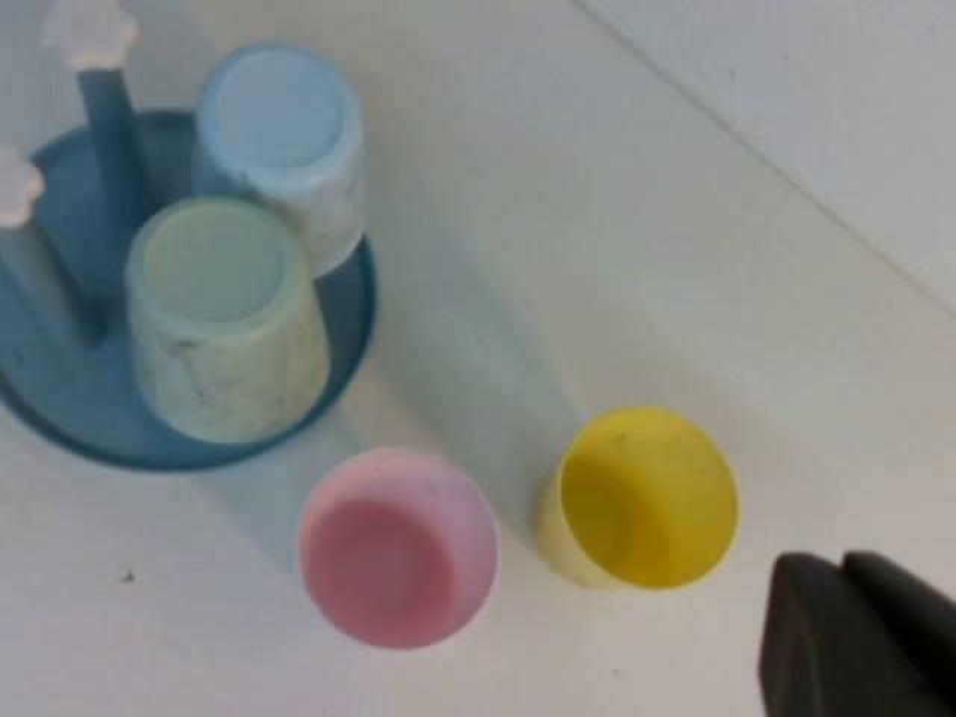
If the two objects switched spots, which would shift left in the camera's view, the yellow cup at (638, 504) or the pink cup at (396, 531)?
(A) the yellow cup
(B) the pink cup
A
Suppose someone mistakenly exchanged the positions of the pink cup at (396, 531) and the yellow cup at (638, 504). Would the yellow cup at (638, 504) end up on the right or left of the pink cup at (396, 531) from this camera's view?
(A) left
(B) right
A
